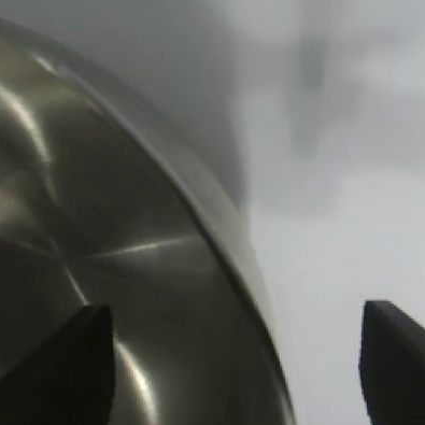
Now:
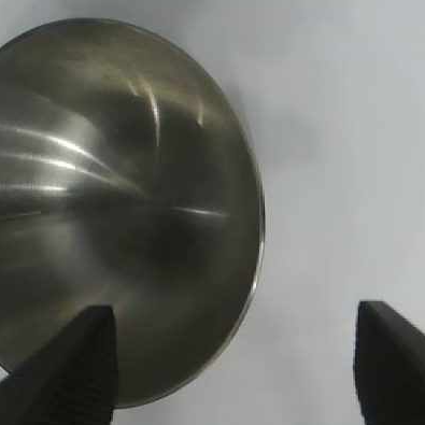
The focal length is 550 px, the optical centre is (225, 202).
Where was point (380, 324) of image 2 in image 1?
on the gripper
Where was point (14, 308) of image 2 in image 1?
out of view
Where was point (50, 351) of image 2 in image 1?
on the gripper
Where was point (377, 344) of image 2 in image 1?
on the gripper
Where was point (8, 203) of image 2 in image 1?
out of view
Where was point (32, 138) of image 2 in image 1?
out of view
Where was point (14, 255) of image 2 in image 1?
out of view
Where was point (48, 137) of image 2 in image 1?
out of view
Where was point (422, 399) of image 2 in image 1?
on the gripper
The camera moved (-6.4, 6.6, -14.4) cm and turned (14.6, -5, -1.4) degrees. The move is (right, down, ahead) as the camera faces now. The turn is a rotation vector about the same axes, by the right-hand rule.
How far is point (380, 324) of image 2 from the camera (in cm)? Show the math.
Match in image 1: it moves with the camera, so can't triangulate
Estimated depth ~ 10.5 cm
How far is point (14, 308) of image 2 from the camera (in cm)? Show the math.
Match in image 1: out of view, so can't triangulate
Estimated depth ~ 33.2 cm
